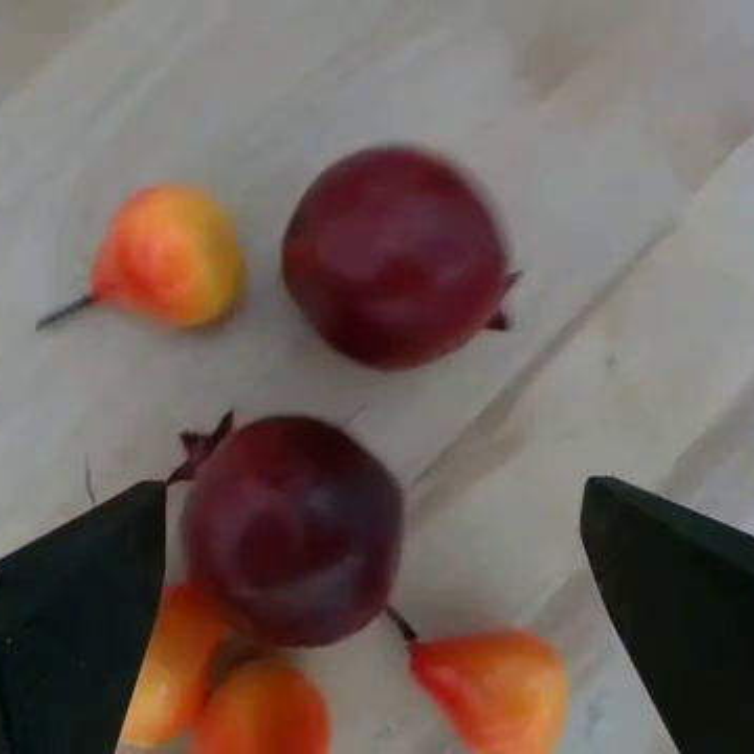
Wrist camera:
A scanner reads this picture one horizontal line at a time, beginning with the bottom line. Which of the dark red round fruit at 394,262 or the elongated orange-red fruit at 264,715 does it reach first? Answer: the elongated orange-red fruit
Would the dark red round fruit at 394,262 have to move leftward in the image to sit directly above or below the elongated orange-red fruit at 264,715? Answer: yes
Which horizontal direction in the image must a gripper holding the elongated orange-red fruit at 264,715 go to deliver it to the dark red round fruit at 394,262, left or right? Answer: right
